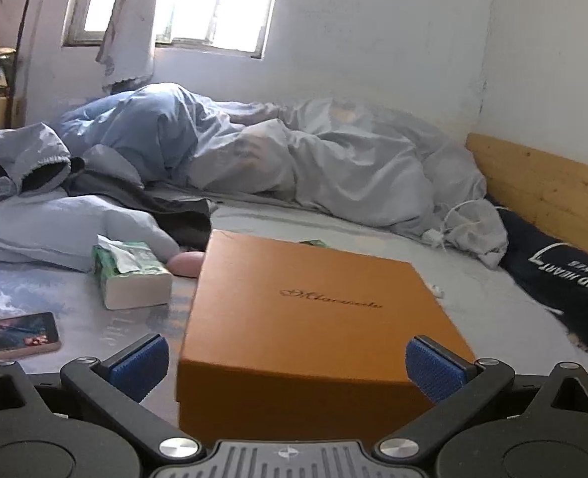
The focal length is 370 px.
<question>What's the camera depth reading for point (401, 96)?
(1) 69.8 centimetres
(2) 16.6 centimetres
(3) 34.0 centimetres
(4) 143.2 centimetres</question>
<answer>(4)</answer>
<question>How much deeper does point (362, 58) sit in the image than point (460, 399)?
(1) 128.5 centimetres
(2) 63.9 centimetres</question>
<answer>(1)</answer>
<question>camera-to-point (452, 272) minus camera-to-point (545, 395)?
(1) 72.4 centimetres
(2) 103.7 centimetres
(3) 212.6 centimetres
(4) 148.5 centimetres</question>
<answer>(1)</answer>
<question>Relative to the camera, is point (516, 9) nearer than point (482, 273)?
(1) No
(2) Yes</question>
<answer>(1)</answer>
